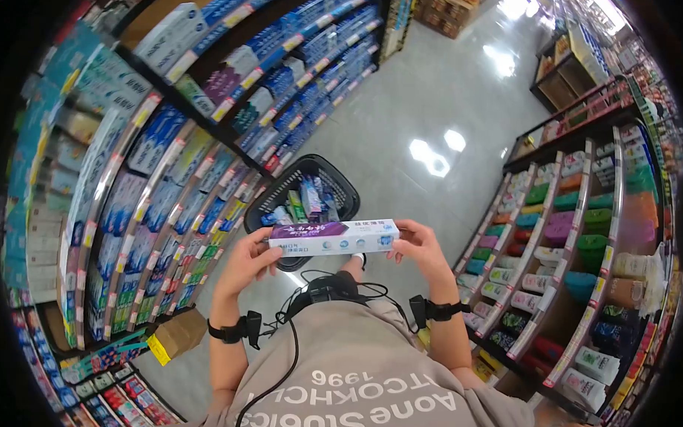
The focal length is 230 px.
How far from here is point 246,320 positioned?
37.0cm

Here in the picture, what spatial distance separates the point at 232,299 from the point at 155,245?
718 mm

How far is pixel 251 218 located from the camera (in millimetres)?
1088

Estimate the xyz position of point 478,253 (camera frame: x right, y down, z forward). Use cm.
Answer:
(85.9, 24.5, 123.8)

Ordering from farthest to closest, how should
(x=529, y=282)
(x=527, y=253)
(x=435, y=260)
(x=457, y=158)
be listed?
(x=457, y=158), (x=527, y=253), (x=529, y=282), (x=435, y=260)

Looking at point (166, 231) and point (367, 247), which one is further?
point (166, 231)

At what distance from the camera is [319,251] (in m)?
0.374

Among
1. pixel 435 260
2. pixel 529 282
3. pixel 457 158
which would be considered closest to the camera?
pixel 435 260

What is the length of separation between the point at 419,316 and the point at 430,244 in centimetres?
15.7

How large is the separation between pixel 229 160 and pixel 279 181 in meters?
0.279

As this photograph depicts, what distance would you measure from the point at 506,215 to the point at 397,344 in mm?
1275

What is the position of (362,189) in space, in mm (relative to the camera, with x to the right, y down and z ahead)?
(141, -164, 1523)

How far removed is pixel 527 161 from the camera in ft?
3.987

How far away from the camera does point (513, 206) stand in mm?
1156

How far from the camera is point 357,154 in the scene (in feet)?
5.019

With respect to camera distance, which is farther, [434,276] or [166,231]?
[166,231]

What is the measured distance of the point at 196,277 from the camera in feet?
4.014

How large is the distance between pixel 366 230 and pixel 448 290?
19.9 cm

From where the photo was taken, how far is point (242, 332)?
1.187ft

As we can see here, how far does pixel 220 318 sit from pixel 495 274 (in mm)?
1207

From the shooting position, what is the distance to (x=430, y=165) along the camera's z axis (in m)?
3.692

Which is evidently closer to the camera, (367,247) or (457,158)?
(367,247)

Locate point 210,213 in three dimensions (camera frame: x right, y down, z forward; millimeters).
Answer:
(-684, -4, 1055)
